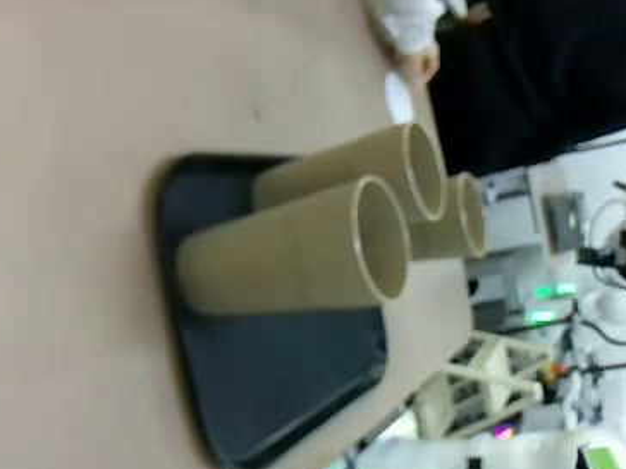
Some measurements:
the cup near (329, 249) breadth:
7.3 cm
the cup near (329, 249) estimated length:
17.3 cm
